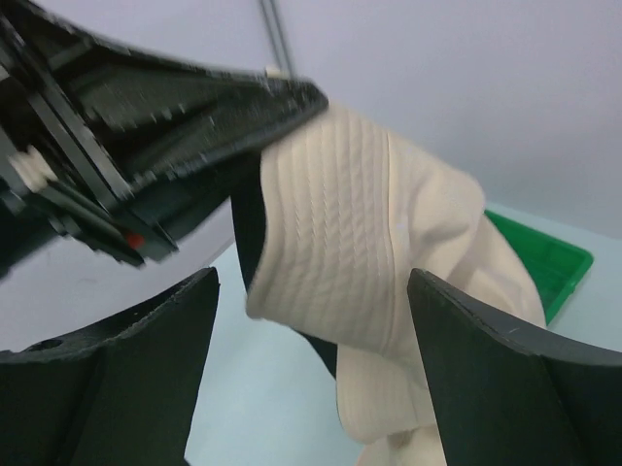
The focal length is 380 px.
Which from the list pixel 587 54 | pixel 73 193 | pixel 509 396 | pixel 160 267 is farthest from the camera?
pixel 160 267

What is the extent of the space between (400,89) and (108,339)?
0.755 metres

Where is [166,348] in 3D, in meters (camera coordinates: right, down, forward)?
(-0.039, 0.031, 0.101)

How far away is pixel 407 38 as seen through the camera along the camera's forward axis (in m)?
0.659

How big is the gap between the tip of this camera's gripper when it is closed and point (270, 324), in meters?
0.582

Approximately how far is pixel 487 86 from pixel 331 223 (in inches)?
23.85

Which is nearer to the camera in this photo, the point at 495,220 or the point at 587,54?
the point at 587,54

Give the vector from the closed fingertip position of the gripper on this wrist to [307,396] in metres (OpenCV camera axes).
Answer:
(-0.004, 0.243, 0.449)

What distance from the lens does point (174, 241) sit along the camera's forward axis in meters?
0.154

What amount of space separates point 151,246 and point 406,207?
101mm

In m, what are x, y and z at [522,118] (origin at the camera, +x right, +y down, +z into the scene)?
(0.349, -0.187, 0.619)

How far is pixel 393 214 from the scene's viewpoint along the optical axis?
0.498 feet

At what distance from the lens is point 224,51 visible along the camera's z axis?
78.8 centimetres

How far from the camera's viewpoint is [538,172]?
2.171ft

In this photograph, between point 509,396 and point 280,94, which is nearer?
point 509,396

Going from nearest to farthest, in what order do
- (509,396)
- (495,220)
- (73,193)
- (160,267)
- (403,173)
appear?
(509,396)
(73,193)
(403,173)
(495,220)
(160,267)

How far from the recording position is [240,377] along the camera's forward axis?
0.648m

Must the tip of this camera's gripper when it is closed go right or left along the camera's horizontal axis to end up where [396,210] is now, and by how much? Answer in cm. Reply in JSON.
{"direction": "right", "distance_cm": 3.5}

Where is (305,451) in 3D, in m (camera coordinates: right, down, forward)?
(-0.008, 0.318, 0.543)

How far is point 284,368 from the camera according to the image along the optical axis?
2.101ft

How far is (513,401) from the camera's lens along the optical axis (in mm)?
71

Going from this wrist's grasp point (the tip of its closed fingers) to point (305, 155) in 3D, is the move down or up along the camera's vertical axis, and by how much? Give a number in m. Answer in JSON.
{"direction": "up", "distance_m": 0.046}

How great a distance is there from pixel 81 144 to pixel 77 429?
8.5 centimetres

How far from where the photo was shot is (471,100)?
2.154 feet

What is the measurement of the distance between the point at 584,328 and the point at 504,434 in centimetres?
61.4

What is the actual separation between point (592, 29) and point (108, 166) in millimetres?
612

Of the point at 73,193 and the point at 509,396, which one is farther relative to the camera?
the point at 73,193
